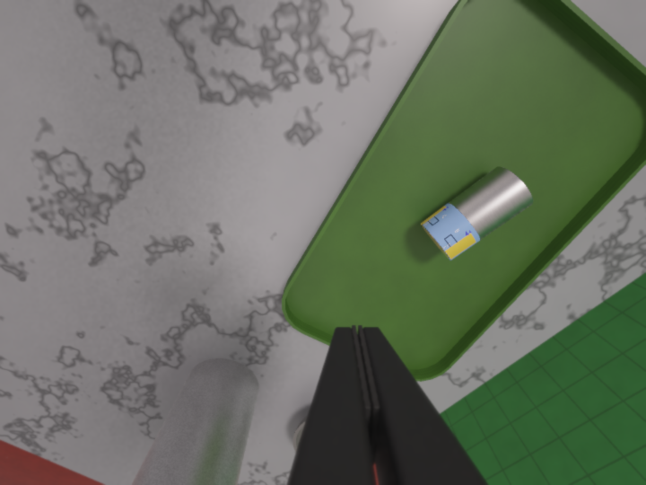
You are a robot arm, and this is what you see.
L/R offset to the tray @ (446,136) from the tips?
a. 7.4 centimeters to the left b. 7.4 centimeters to the right
-> b
7 centimeters forward along the gripper axis — would that still leave it short of the tray @ (446,136)?
a. Yes b. No
-> a
How far must you still advance to be level with the battery @ (477,211)?
a. 6.5 centimeters b. 10.8 centimeters
-> b
Lateral offset direction of the battery @ (477,211) relative to the TCP: left or right?
a. right b. left
-> a
how far ahead along the gripper direction is the spot at (99,253)
a. 7.8 centimeters b. 14.2 centimeters
-> b
Figure out if the end effector must move up or down in its own image frame to point at the battery @ (477,211).
a. up b. down
-> a
